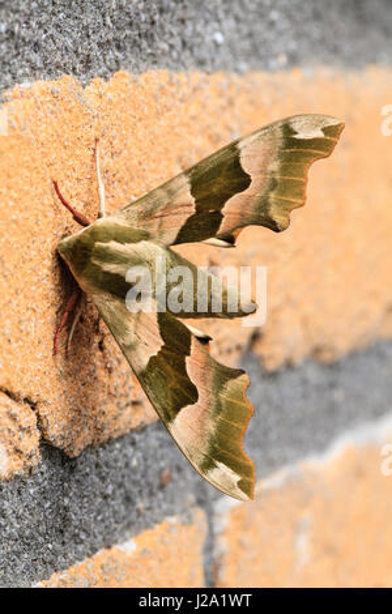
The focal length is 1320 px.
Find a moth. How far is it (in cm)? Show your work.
Pixel: (166, 332)
Edge pixels: (169, 431), (234, 141)
Apparent size = √((234 - 169)² + (431 - 141)²) = 297 px
Actual size ≈ 4.0 cm
Distance = focal length × actual size / apparent size = 1320 × 4.0 / 297 = 17.8 cm
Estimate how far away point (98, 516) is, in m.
0.20
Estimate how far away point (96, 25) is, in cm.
18.7
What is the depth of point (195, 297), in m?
0.18
